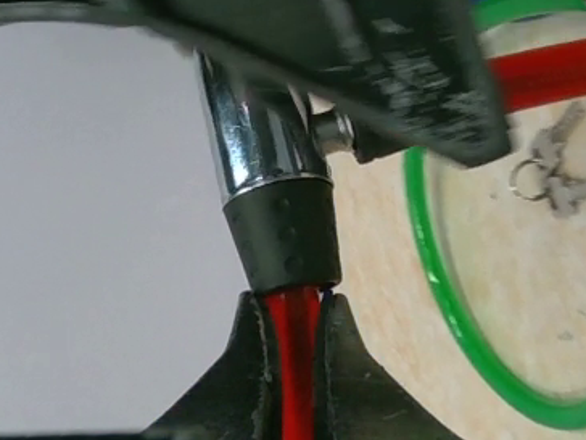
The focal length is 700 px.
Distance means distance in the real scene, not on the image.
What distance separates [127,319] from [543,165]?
50.6 cm

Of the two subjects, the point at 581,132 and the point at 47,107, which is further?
the point at 47,107

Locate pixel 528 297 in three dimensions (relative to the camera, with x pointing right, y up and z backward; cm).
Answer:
(11.6, -3.8, -34.0)

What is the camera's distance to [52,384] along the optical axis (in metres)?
0.679

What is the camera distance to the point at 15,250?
715 mm

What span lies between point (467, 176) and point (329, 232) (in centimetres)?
25.1

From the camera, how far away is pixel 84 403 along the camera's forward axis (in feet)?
2.225

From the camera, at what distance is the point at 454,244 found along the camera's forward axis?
1.344 ft

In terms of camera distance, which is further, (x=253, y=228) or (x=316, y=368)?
(x=253, y=228)

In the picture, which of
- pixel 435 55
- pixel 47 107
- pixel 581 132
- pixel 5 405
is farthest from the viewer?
pixel 47 107

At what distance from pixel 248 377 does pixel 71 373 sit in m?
0.638

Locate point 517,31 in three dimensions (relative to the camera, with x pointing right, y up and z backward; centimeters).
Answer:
(9.8, 8.3, -30.3)

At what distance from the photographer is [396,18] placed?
130mm

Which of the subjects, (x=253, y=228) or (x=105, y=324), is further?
(x=105, y=324)

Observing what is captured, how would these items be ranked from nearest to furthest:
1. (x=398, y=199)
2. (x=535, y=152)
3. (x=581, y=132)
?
(x=581, y=132) → (x=535, y=152) → (x=398, y=199)

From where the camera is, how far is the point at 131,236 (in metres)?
0.735

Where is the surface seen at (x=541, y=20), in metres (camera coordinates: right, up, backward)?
(0.103, 0.083, -0.285)

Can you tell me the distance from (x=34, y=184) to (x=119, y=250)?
116mm

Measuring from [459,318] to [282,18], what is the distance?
303 mm

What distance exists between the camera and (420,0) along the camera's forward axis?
0.423 feet

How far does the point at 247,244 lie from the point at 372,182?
39.3 cm

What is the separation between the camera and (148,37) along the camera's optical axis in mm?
809

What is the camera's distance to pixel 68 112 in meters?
0.768
